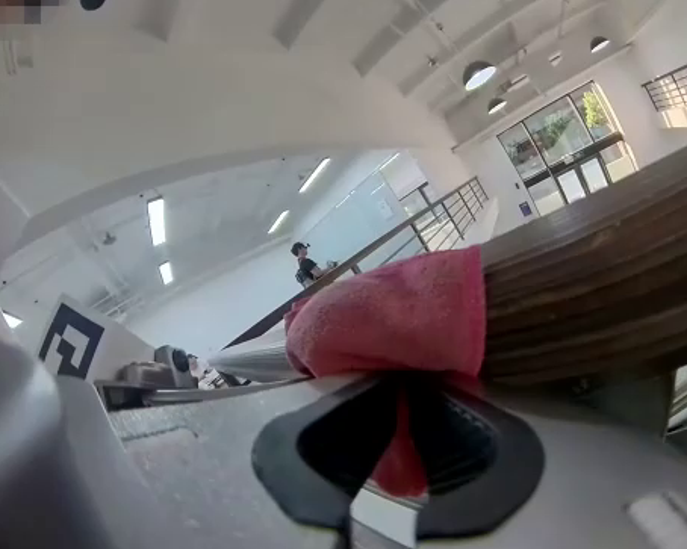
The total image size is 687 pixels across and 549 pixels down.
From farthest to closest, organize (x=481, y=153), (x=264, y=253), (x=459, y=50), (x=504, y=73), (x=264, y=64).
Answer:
1. (x=264, y=253)
2. (x=481, y=153)
3. (x=504, y=73)
4. (x=459, y=50)
5. (x=264, y=64)

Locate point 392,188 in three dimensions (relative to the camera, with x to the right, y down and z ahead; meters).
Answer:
(1.043, -1.926, 4.813)

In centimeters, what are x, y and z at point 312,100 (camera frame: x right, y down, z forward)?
(-42.4, -184.7, 214.6)

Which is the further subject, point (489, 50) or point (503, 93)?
point (503, 93)

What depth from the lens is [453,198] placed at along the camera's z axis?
4177mm

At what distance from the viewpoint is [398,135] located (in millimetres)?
3151

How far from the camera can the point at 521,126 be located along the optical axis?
13.979 ft

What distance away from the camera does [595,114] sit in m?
2.590

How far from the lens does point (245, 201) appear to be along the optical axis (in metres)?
5.519

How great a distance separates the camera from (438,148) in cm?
479.1

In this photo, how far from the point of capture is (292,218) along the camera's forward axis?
7.128m

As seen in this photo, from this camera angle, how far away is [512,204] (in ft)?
17.249

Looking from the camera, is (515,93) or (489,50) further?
(515,93)

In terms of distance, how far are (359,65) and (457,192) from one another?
3051 millimetres

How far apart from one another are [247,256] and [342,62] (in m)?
5.502

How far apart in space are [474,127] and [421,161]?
2.822 m

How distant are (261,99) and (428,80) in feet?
12.437

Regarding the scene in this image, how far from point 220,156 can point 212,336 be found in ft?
17.433

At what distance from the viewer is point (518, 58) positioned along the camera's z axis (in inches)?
114.64

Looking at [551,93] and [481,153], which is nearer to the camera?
[551,93]

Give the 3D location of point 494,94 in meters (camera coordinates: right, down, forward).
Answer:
(3.447, -4.472, 3.844)

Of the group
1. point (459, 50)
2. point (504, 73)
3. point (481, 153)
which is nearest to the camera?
point (459, 50)

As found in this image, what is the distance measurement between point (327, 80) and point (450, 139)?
4.365 meters
